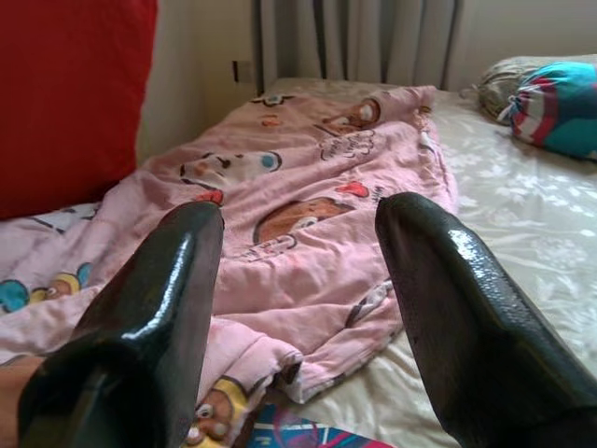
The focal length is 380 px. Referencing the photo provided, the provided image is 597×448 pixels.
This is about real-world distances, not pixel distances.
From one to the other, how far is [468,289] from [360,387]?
1.399ft

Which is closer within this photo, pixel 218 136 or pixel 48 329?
pixel 48 329

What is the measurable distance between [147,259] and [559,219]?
33.53 inches

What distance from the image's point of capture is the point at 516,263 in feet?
2.050

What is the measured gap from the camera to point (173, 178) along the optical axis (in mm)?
807

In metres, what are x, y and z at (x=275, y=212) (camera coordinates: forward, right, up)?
(0.707, -0.039, 0.018)

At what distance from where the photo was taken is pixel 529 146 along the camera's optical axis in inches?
38.67

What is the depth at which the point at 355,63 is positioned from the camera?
4.624 feet

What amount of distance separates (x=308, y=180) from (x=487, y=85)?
73.2 cm

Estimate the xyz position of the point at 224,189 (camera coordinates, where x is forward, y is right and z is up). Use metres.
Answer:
(0.727, -0.139, 0.061)

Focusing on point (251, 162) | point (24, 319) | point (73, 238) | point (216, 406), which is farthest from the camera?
point (251, 162)

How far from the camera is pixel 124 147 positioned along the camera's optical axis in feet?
2.570

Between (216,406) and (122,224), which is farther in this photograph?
(122,224)

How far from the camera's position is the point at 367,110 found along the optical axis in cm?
101.7

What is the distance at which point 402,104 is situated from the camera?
1050 mm

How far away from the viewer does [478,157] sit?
0.935 meters

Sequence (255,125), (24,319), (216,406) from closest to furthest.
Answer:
1. (216,406)
2. (24,319)
3. (255,125)

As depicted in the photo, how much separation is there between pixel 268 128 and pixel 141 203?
0.416 m

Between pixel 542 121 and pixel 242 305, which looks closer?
pixel 242 305

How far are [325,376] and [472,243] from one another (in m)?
0.403

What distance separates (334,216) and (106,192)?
43.8 cm

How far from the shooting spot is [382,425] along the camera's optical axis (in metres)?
0.408

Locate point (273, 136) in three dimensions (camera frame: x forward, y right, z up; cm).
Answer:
(95.4, -5.8, 21.4)
